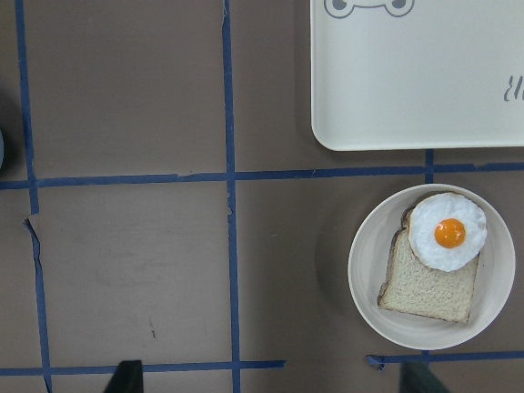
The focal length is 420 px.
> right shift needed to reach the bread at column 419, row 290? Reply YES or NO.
YES
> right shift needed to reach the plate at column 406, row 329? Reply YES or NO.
YES
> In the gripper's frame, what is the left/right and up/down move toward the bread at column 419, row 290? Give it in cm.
right by 21 centimeters and down by 7 centimeters
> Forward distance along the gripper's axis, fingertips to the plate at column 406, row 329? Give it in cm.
about 35 centimeters
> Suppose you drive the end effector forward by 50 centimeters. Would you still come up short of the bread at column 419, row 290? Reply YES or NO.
NO
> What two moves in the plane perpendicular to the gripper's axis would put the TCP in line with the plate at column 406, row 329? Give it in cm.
right by 20 centimeters and down by 12 centimeters
